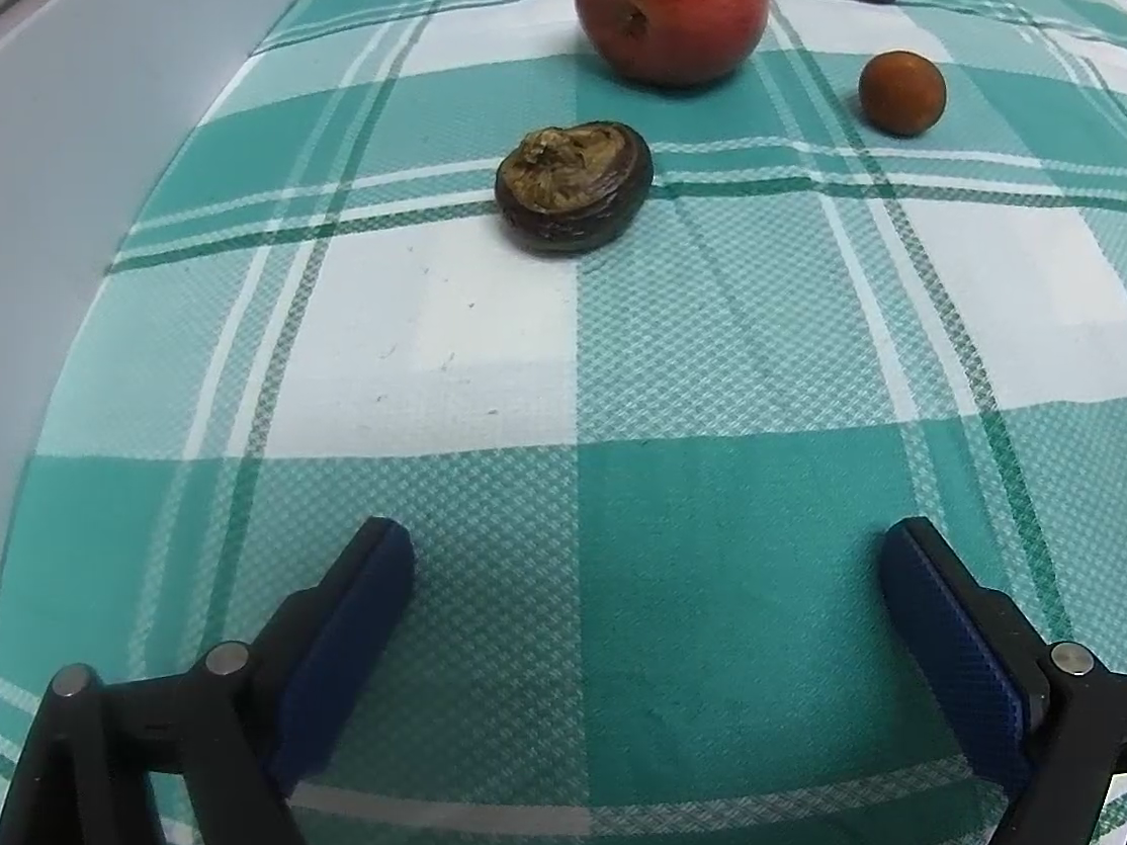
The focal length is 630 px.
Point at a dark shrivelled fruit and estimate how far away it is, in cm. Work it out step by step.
Position in the image: (572, 188)
Edges: (496, 199), (653, 176)
Span in the image = sqrt((653 - 496)^2 + (199 - 176)^2) = 159 px
Physical span ≈ 4.1 cm
Depth = focal length * physical span / span in the image = 630 * 4.1 / 159 = 16.2 cm
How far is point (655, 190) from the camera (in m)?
0.175
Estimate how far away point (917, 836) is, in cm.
7.6
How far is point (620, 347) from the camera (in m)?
0.141
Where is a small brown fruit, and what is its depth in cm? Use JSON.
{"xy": [902, 87], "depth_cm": 18.1}
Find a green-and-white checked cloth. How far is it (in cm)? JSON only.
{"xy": [644, 750], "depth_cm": 9.0}
